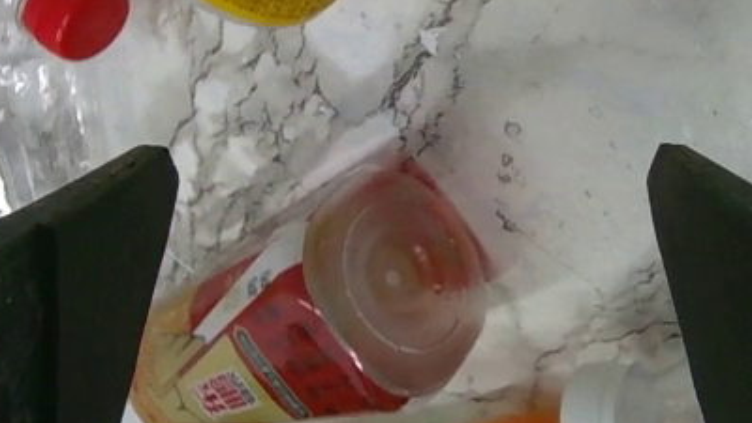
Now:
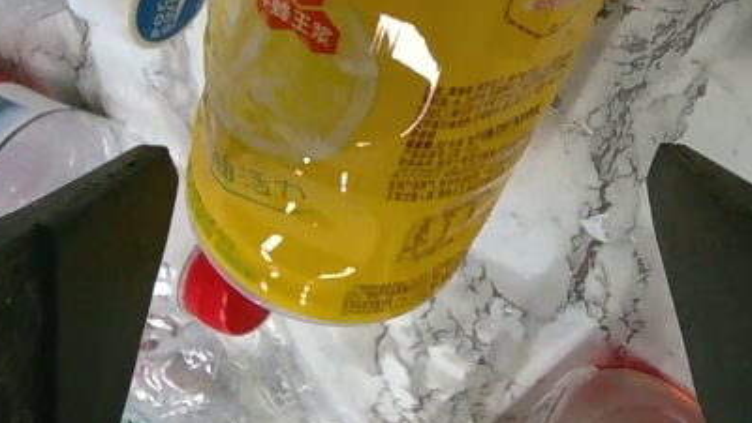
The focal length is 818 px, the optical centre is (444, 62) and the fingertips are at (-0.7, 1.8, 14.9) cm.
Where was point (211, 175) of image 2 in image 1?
out of view
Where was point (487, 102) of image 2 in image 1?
out of view
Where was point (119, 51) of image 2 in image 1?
out of view
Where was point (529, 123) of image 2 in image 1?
out of view
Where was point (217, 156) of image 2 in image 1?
out of view
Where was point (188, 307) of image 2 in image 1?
[25, 24]
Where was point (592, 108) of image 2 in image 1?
out of view
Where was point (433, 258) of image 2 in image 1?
out of view
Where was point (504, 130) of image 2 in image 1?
out of view
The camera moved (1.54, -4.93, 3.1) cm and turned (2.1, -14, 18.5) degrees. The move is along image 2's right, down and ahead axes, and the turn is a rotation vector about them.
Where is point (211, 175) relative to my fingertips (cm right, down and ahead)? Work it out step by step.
Same point in image 1: out of view, so can't triangulate
Depth by eye ≈ 15.7 cm
Right of the camera = (x - centre x) * depth / focal length = (211 - 444) * 15.7 / 818 = -4.5 cm
Down from the camera = (y - centre y) * depth / focal length = (175 - 62) * 15.7 / 818 = 2.2 cm
Offset = (right, down, depth) - fingertips = (-4.5, 2.2, 15.7) - (-0.7, 1.8, 14.9) = (-3.8, 0.4, 0.8) cm
Is that point where the fingertips would close? maybe
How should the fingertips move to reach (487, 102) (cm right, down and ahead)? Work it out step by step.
Same point in image 1: out of view, so can't triangulate
Depth by eye ≈ 13.2 cm
Right of the camera = (x - centre x) * depth / focal length = (487 - 444) * 13.2 / 818 = 0.7 cm
Down from the camera = (y - centre y) * depth / focal length = (102 - 62) * 13.2 / 818 = 0.6 cm
Offset = (right, down, depth) - fingertips = (0.7, 0.6, 13.2) - (-0.7, 1.8, 14.9) = (1.4, -1.2, -1.7) cm
Is that point where the fingertips would close? no
